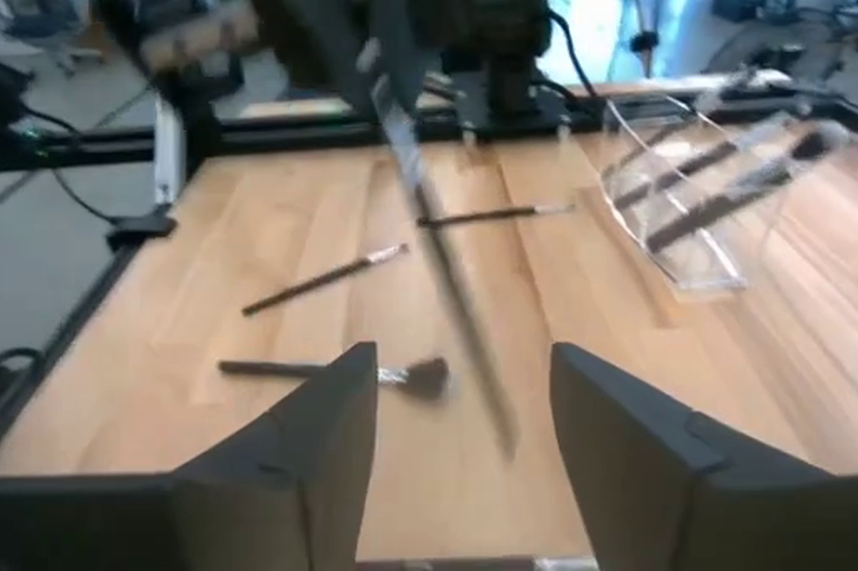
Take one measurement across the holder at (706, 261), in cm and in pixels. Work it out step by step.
True size ≈ 15.0 cm
Opposite edges: (603, 173), (773, 221)
Apparent size = sqrt((773 - 603)^2 + (221 - 173)^2) = 177 px
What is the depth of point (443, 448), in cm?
28.9
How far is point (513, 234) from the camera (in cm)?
45.4
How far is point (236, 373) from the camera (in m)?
0.344
